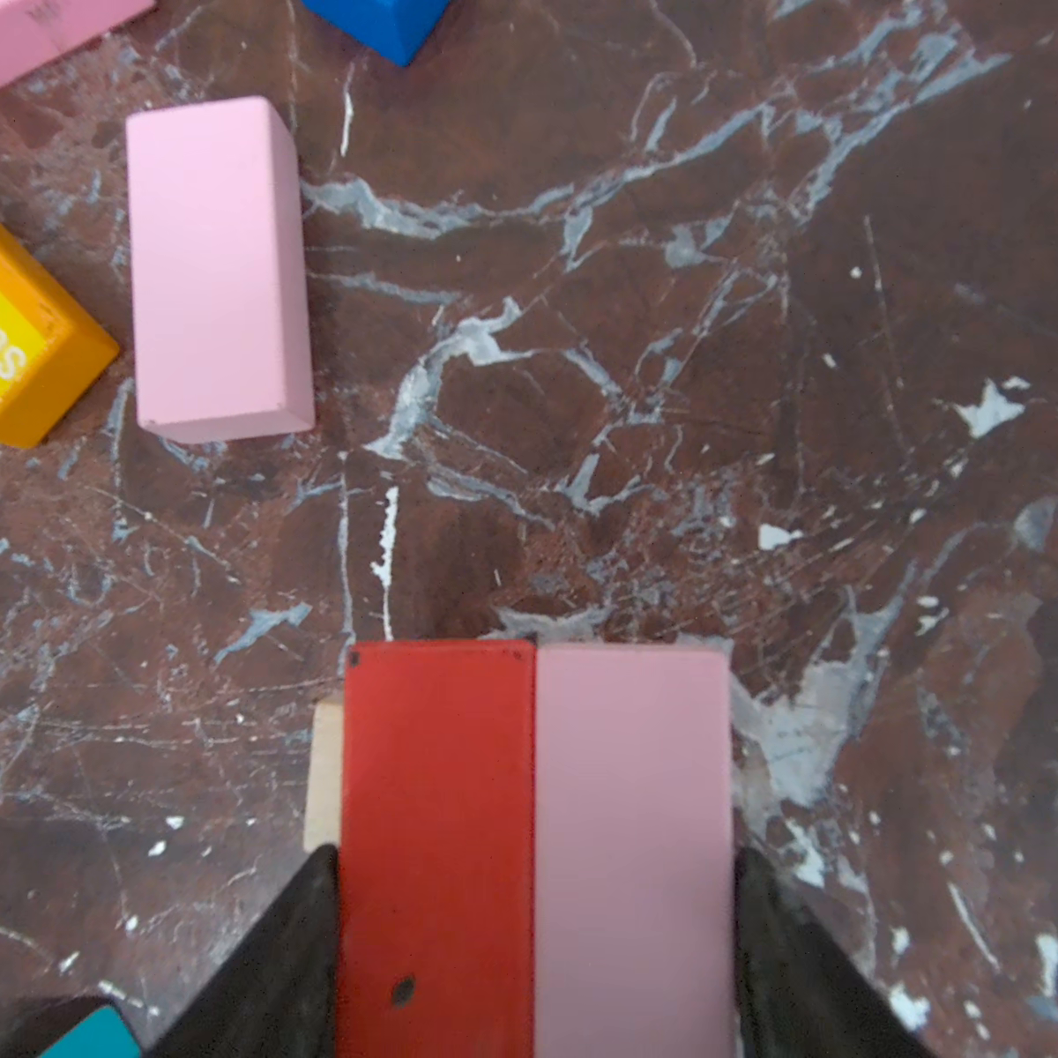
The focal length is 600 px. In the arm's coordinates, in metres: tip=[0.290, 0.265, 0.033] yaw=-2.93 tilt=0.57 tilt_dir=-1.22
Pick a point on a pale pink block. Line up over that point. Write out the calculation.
Pale pink block: pixel (635, 714)
Spot straight below the gripper: (523, 874)
Error right in the picture ~ 0.017 m
Error up in the picture ~ 0.024 m
Picture right, in the arm's axes = (cos(yaw), sin(yaw)) = (cos(-2.93), sin(-2.93)) = (-0.978, -0.210)
Picture up, in the arm's axes = (-sin(yaw), cos(yaw)) = (0.210, -0.978)
Move = error right * picture right + error up * picture up = 0.017 * (-0.978, -0.210) + 0.024 * (0.210, -0.978) = (-0.012, -0.027) m
New position = tip + move = (0.290, 0.265) + (-0.012, -0.027) = (0.278, 0.238) m
Distance to move = sqrt((-0.012)**2 + (-0.027)**2) = 0.030 m
Already lined up (within 0.02 m)? 0.030 >= 0.02, so no
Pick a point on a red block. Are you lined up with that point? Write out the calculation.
Red block: pixel (435, 865)
Spot straight below the gripper: (523, 874)
Error right in the picture ~ -0.013 m
Error up in the picture ~ 0.004 m
Picture right, in the arm's axes = (cos(yaw), sin(yaw)) = (cos(-2.93), sin(-2.93)) = (-0.978, -0.210)
Picture up, in the arm's axes = (-sin(yaw), cos(yaw)) = (0.210, -0.978)
Move = error right * picture right + error up * picture up = -0.013 * (-0.978, -0.210) + 0.004 * (0.210, -0.978) = (0.014, -0.001) m
New position = tip + move = (0.290, 0.265) + (0.014, -0.001) = (0.304, 0.264) m
Distance to move = sqrt(0.014**2 + (-0.001)**2) = 0.014 m
Lined up (within 0.02 m)? 0.014 < 0.02, so yes
